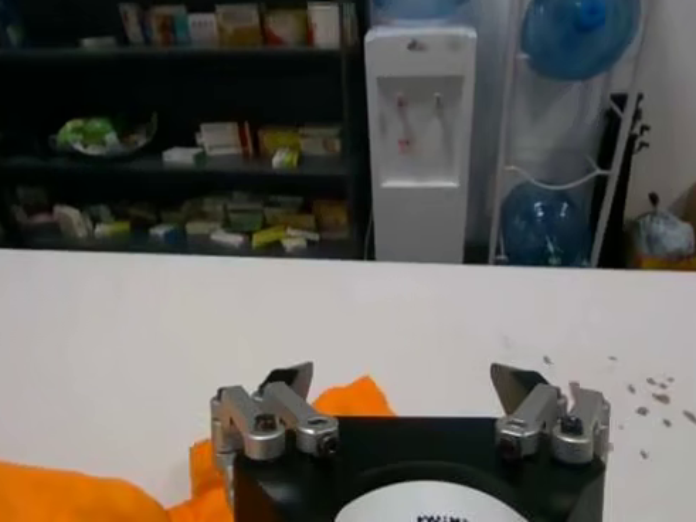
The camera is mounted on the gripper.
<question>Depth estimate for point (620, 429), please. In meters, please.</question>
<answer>0.28m</answer>
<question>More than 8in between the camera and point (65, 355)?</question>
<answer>yes</answer>
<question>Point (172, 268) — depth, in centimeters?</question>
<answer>49cm</answer>
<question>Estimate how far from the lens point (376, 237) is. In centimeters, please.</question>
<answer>158cm</answer>
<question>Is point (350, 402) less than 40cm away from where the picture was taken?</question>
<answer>yes</answer>
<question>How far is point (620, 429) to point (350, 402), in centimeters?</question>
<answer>17cm</answer>
